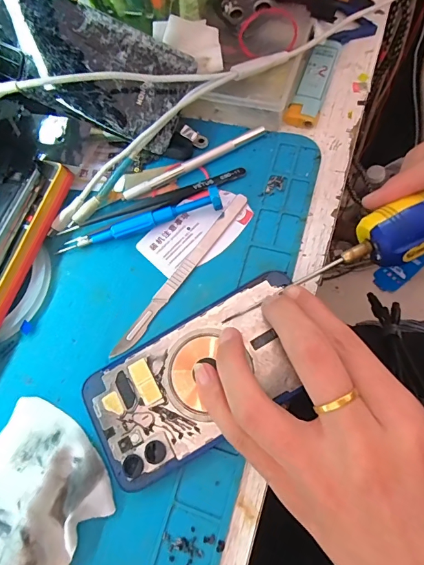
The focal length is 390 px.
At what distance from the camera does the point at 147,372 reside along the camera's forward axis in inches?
9.21

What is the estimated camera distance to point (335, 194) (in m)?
0.27

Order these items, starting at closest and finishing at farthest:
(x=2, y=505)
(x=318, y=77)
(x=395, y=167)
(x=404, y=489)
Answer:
(x=404, y=489)
(x=2, y=505)
(x=318, y=77)
(x=395, y=167)

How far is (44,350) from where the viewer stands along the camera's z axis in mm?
254

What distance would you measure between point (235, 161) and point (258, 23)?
108mm

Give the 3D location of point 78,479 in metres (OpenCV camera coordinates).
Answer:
(-0.073, 0.107, 0.216)

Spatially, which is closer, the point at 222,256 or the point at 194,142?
the point at 222,256

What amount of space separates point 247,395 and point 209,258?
103mm

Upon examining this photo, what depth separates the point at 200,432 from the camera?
0.718 feet

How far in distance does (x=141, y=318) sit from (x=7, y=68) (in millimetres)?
199

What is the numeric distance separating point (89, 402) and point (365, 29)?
34.2 centimetres

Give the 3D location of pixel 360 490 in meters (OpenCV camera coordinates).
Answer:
(0.064, 0.089, 0.173)

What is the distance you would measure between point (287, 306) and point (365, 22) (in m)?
0.26

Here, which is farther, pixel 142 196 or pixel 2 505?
pixel 142 196

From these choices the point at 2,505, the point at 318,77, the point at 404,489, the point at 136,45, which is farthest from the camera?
the point at 318,77

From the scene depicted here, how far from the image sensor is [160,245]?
268 mm

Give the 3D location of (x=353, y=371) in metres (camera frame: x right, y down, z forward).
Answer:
(0.067, 0.042, 0.190)

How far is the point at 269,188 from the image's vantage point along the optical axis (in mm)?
272

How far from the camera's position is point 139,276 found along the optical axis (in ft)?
0.87

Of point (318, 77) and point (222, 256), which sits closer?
point (222, 256)

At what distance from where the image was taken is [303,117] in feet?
0.92

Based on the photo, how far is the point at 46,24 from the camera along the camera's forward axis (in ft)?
0.84
